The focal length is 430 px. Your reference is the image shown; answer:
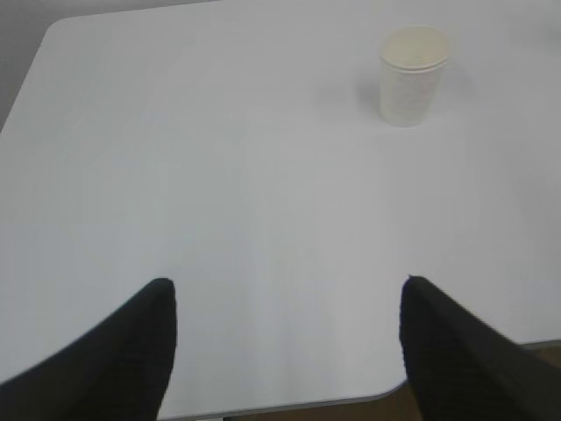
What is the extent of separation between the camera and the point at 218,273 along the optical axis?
38.2 cm

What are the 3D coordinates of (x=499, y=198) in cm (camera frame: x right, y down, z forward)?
(20.7, 0.2, 41.1)

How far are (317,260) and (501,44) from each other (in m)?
0.391

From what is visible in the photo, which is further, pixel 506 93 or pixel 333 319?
pixel 506 93

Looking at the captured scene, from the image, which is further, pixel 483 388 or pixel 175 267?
pixel 175 267

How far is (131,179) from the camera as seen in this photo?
0.457m

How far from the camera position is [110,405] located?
0.255 feet

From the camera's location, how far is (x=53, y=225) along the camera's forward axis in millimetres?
427

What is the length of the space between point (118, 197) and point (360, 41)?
1.203 ft

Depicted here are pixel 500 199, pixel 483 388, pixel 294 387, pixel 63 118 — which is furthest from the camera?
pixel 63 118

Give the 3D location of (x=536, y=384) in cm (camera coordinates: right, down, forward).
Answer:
(4.2, 3.1, 7.1)

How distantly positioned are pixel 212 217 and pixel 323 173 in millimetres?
122

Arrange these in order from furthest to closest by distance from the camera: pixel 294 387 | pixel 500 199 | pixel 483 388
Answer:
pixel 500 199 → pixel 294 387 → pixel 483 388

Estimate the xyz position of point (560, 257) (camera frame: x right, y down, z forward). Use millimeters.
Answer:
(237, 52, 369)

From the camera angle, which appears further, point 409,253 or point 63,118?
point 63,118

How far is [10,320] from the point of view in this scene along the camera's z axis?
369 mm

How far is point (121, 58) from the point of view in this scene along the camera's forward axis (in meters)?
0.590

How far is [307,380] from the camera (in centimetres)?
32.2

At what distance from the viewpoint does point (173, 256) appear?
396 millimetres

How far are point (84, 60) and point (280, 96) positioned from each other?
285 mm

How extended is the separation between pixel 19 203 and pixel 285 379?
0.325 meters

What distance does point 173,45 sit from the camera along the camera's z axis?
0.601 meters

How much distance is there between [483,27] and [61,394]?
64.4cm
